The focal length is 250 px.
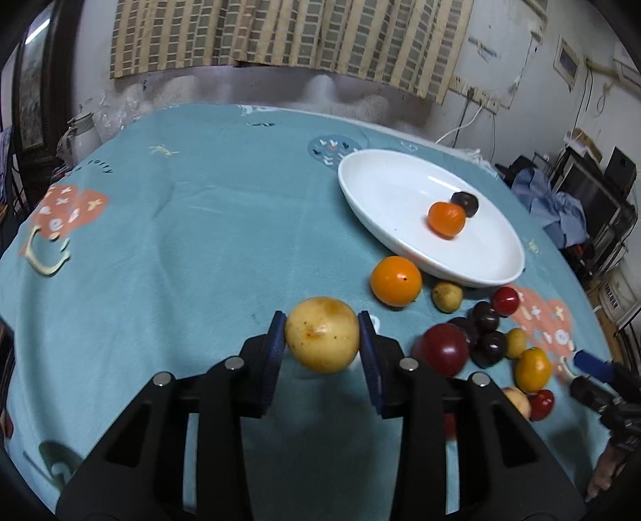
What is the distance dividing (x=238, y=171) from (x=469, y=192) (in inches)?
12.83

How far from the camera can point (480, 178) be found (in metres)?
0.446

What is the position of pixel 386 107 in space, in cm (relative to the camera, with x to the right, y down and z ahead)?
(29.0, -64.2, 91.1)

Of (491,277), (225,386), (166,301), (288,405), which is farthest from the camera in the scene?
(491,277)

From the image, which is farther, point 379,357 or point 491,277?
point 491,277

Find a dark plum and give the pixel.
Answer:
(466, 203)

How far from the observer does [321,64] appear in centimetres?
76.0

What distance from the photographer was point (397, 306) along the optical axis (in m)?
0.174

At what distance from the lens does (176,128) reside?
1.106ft

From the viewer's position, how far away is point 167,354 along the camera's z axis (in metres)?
0.118

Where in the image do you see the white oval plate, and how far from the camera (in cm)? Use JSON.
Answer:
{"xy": [381, 192], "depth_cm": 29.4}

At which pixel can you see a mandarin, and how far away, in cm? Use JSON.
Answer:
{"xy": [447, 217], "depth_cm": 24.1}

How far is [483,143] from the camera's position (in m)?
0.986

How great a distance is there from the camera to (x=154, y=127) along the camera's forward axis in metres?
0.328

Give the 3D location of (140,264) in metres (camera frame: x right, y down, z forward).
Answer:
(-0.138, 0.008, 0.152)

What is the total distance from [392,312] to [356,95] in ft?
3.294

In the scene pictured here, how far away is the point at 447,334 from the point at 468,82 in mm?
1232

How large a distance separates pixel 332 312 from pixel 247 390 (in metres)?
0.050

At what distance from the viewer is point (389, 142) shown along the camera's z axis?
1.545 ft

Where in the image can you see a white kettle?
[82, 134]

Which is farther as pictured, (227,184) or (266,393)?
(227,184)

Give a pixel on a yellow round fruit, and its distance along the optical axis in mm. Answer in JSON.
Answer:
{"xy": [323, 335], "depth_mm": 98}
